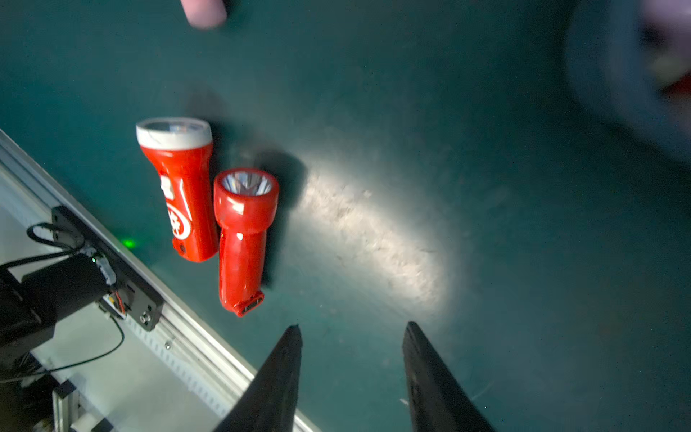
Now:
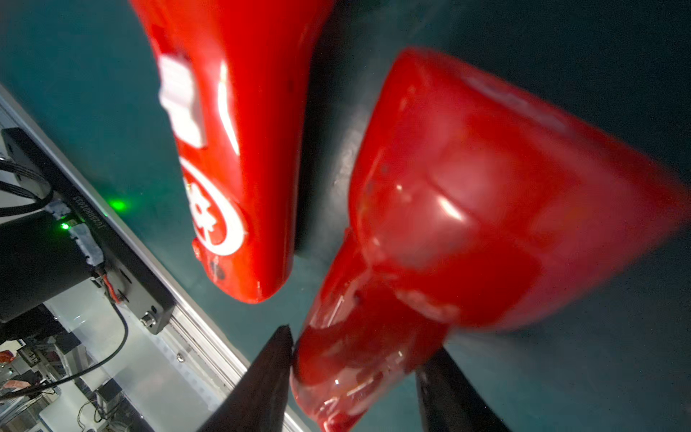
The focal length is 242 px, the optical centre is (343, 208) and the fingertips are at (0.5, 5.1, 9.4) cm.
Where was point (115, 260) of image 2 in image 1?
[124, 279]
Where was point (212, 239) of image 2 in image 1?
[178, 232]
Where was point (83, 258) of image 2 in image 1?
[104, 280]
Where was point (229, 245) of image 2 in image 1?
[185, 234]
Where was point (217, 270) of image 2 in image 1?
[181, 247]
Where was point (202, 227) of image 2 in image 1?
[175, 228]
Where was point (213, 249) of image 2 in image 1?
[179, 237]
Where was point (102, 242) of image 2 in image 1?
[117, 268]
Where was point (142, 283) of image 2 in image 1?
[142, 290]
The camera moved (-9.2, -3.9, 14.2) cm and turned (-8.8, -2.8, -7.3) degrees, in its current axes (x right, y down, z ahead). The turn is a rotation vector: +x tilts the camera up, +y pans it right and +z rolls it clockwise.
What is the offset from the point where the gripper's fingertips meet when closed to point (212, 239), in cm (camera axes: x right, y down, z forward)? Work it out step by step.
Same point in image 1: (178, 232)
Lens distortion: small
With the camera's turn undone = (178, 232) rotated by (8.8, 2.8, 7.3) degrees = (195, 175)
Shift in y = 175 - 239 = -64 px
Pixels from centre = 175 - 208 = -33 px
Depth = (focal length · move down - pixels from centre · move ahead) / shift = (242 · (-3.9) - (-33) · 14.2) / (-64) = (-943.8 - (-468.6)) / (-64) = -475.2 / (-64) = 7.4 cm
Right of the camera = (x - centre x) · depth / focal length = (212 - 343) · 7.4 / 242 = -4.0 cm
Down from the camera = (y - centre y) · depth / focal length = (239 - 208) · 7.4 / 242 = 0.9 cm
Offset = (right, down, depth) - fingertips = (-4.0, 0.9, 7.4) - (0.5, 5.1, 9.4) = (-4.5, -4.2, -2.0) cm
Between the fingers? no
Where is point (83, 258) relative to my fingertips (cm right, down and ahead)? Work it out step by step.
Same point in image 1: (104, 280)
Lens distortion: small, but non-square pixels can throw off triangulation
Depth ≈ 19.3 cm
Right of the camera ≈ -20.8 cm
Down from the camera ≈ 3.8 cm
Offset = (right, down, depth) - fingertips = (-20.8, 3.8, 19.3) - (0.5, 5.1, 9.4) = (-21.3, -1.3, 9.9) cm
Between the fingers? no
